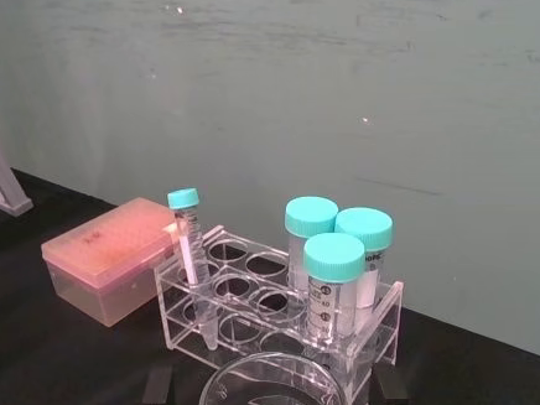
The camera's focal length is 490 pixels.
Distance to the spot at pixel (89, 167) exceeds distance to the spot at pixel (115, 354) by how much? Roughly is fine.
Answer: approx. 74 cm
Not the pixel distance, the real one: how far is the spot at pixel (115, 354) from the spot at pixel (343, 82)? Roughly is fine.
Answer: approx. 46 cm
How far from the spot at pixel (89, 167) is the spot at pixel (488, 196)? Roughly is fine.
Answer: approx. 85 cm
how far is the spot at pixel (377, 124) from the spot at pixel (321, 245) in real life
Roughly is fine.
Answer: approx. 43 cm
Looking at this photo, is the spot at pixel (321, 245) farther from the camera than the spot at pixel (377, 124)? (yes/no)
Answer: no
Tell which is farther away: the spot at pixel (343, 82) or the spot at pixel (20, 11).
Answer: the spot at pixel (20, 11)
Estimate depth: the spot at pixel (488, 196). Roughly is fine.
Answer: approx. 62 cm
